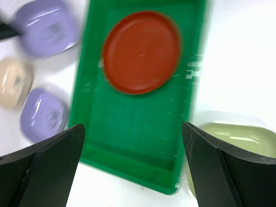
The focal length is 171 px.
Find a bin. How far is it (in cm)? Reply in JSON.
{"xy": [133, 142], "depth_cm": 36.0}
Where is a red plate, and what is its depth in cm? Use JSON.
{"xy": [141, 51], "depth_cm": 35.6}
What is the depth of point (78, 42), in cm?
43.9
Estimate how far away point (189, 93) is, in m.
0.276
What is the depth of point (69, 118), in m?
0.362
